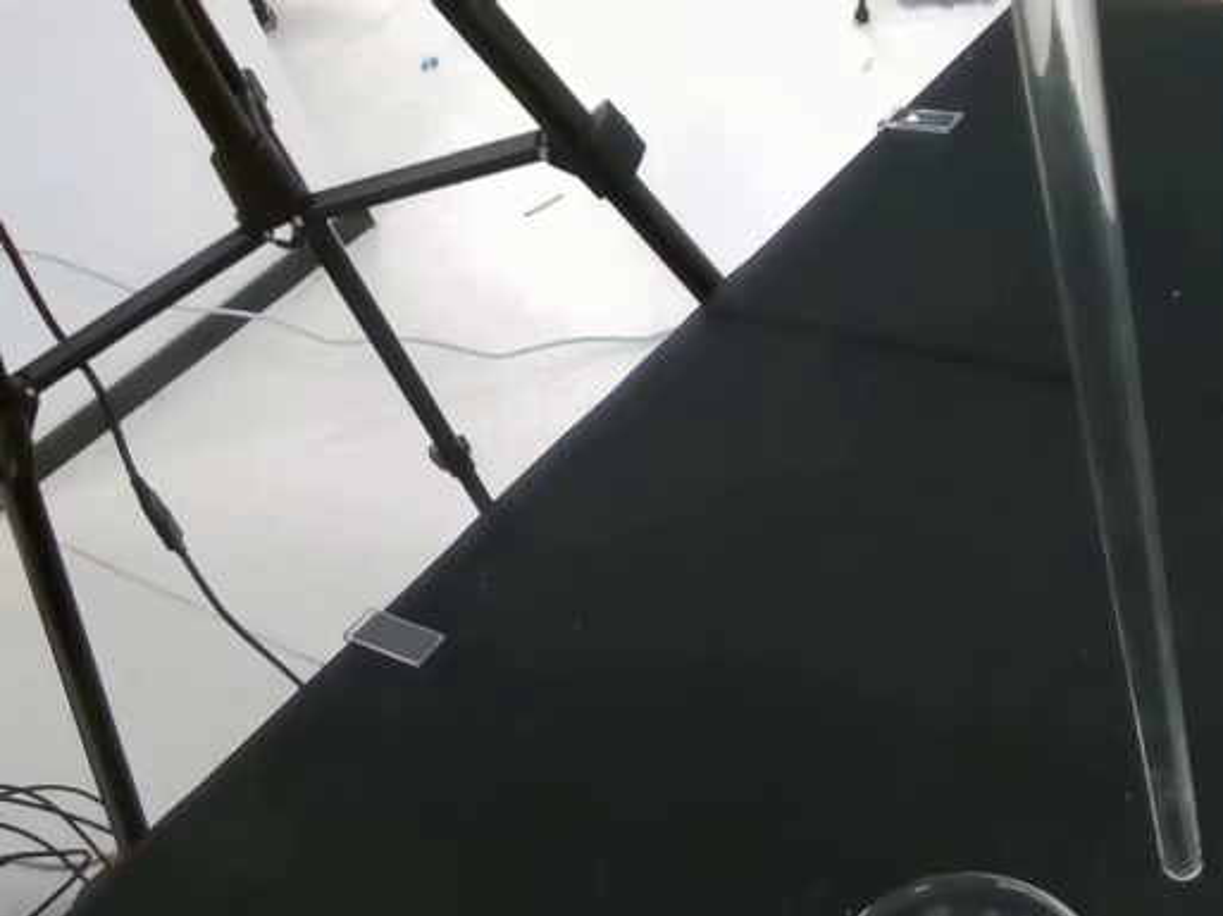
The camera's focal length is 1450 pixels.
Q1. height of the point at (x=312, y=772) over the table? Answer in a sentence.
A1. Measured up from the table, the point at (x=312, y=772) is at 0.0 cm.

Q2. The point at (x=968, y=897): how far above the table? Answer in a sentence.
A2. The point at (x=968, y=897) is 9.3 cm above the table.

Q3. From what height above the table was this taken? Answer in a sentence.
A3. The lens's height over the table is 39.2 cm.

